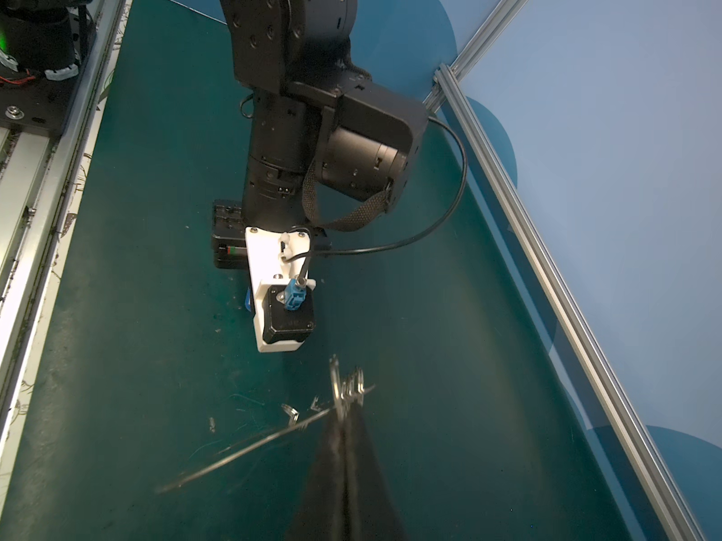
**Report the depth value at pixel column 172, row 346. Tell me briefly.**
Pixel column 172, row 346 is at a depth of 0.273 metres.

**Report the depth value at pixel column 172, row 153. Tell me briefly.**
Pixel column 172, row 153 is at a depth of 0.353 metres.

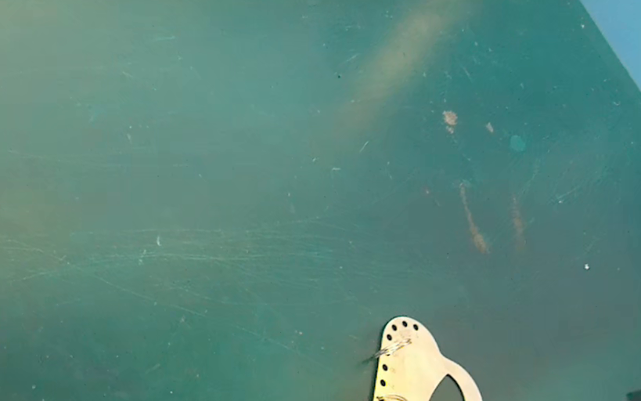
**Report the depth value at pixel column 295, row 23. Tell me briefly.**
Pixel column 295, row 23 is at a depth of 0.445 metres.

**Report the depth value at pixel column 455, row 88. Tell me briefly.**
Pixel column 455, row 88 is at a depth of 0.507 metres.

